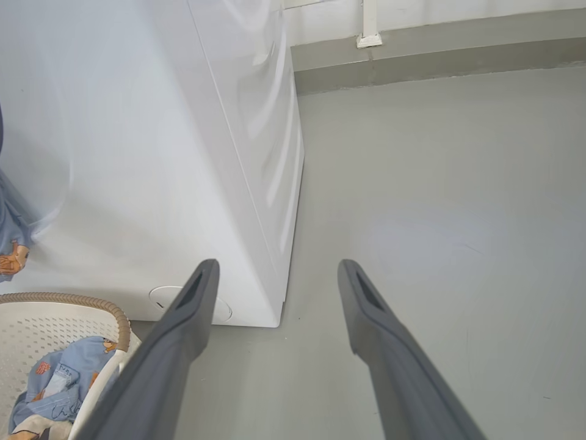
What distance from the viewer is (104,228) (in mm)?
268

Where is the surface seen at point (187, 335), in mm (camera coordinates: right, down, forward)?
(-26, 28, 72)

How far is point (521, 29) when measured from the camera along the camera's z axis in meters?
0.780

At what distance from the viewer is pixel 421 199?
0.548 meters

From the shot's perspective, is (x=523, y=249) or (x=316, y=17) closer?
(x=523, y=249)

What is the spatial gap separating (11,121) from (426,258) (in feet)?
1.694

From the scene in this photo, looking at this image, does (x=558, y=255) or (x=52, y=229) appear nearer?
(x=52, y=229)

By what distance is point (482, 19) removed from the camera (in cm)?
86.2

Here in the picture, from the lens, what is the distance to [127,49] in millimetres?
149

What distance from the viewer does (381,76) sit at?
820mm

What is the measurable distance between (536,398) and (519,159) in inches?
16.57

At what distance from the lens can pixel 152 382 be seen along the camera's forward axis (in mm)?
58

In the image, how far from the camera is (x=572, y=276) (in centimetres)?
41.9

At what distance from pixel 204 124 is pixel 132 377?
0.566 feet

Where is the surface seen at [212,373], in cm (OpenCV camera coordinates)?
(-10.9, 20.9, 40.0)

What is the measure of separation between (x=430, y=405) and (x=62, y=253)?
38.1cm

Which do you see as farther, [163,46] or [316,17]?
[316,17]

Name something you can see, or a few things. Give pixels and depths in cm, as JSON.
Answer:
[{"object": "low wall kerb", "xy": [458, 55], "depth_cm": 76.9}, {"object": "basket", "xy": [1, 342], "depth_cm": 38.3}]
